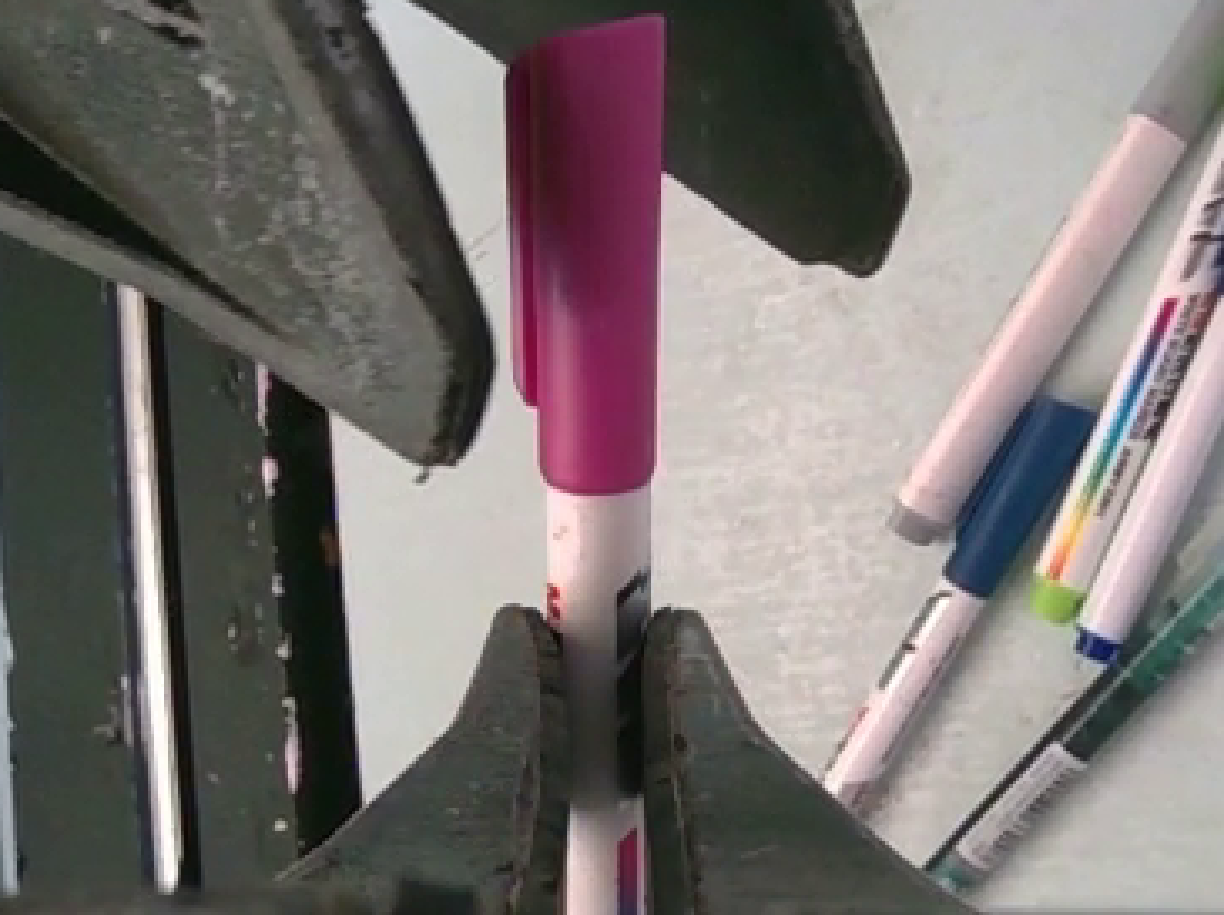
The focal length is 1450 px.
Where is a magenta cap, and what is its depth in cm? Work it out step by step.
Location: (581, 78)
Edge pixels: (585, 31), (585, 491)
Apparent size = 491 - 31 = 460 px
Physical size ≈ 4.1 cm
Depth = focal length * physical size / apparent size = 1450 * 4.1 / 460 = 12.9 cm
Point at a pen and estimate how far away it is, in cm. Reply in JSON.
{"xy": [1195, 72], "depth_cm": 26.7}
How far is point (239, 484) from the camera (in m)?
0.404
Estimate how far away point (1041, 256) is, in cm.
28.1
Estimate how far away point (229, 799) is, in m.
0.399
